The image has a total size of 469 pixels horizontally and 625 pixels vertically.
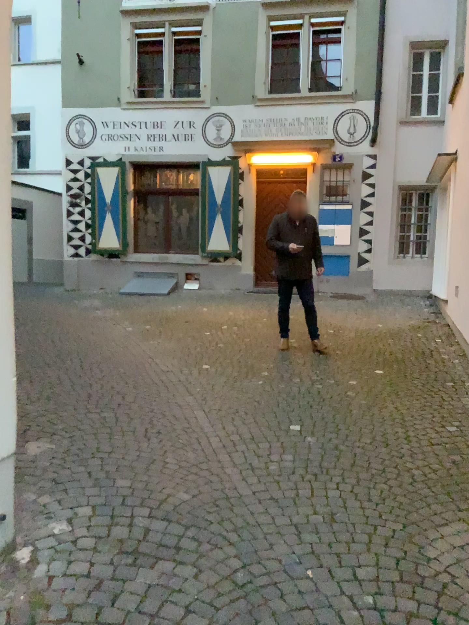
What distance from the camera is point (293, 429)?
346cm

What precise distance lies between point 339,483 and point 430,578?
0.76 meters

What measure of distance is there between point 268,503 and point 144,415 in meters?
1.33

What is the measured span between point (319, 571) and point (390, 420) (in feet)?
5.68

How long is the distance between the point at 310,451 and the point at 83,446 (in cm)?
134

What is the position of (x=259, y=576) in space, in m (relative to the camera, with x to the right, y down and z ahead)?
(0.10, 1.04, 1.99)

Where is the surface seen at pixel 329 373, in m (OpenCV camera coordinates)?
(0.87, 0.61, 4.67)

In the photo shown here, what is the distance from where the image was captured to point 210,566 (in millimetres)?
2016

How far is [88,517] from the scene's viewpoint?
7.39 ft

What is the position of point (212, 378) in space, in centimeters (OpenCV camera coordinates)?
(-18, 64, 453)

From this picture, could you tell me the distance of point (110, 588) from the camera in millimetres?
1839

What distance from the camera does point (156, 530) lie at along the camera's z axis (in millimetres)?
2223

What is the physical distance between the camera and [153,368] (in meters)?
4.71

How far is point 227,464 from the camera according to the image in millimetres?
2959

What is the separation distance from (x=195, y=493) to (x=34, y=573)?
893 mm

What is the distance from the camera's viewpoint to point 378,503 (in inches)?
99.9

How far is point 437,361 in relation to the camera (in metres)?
4.92
